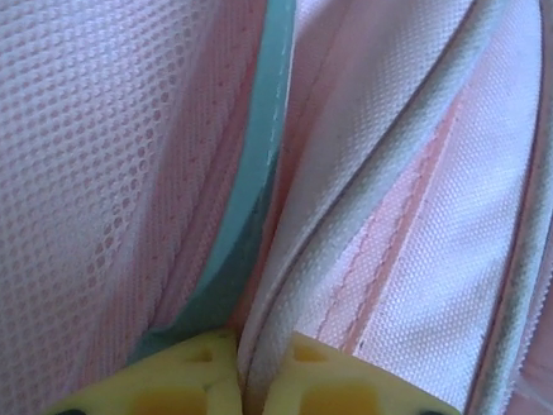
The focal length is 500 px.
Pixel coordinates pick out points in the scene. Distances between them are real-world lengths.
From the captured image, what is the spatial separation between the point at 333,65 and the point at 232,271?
0.156ft

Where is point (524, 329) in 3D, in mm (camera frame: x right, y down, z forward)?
(62, 30, 132)

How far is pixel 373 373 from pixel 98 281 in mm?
52

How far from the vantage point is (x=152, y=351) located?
0.094m

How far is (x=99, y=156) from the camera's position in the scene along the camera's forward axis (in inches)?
3.64

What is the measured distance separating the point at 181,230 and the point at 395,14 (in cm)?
6.1

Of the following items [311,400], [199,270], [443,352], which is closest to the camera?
[311,400]

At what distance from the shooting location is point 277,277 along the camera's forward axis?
0.083 metres

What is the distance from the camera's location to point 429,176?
0.120 m

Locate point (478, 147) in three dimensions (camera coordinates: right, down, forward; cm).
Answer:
(5.0, -1.5, 12.7)

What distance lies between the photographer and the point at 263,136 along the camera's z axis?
93mm

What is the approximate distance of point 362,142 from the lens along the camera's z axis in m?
0.089

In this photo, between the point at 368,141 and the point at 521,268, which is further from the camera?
the point at 521,268

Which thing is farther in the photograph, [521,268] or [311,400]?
[521,268]

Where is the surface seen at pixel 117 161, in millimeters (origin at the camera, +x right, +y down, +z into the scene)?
(-31, -9, 94)

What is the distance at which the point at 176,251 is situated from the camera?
9.7 centimetres

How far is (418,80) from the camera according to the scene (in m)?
0.094

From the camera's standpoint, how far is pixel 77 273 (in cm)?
9.1

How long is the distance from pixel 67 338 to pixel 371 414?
56mm

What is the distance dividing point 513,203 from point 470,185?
0.61 inches

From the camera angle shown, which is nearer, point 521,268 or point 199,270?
point 199,270

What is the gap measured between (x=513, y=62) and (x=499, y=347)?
0.236 ft

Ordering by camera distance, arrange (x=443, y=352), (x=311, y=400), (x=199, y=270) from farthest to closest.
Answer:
(x=443, y=352)
(x=199, y=270)
(x=311, y=400)
